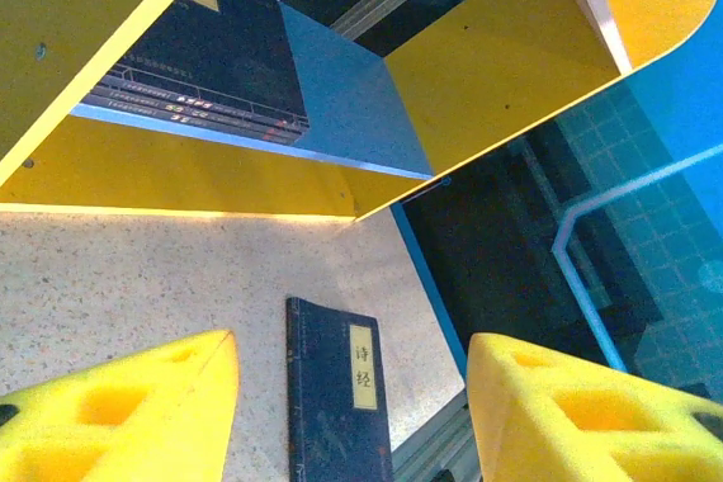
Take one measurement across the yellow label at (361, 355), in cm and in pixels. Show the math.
Physical size ≈ 9.2 cm
Edge pixels: (359, 327), (365, 409)
Apparent size = √((365 − 359)² + (409 − 327)²) = 82 px
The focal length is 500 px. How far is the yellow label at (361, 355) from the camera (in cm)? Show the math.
Distance from the camera = focal length × physical size / apparent size = 500 × 9.2 / 82 = 56.1 cm
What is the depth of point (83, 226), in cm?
40.3
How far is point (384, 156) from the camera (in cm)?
58.0
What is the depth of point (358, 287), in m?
0.67
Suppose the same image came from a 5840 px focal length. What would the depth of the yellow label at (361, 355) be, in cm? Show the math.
Distance from the camera = focal length × physical size / apparent size = 5840 × 9.2 / 82 = 655.2 cm
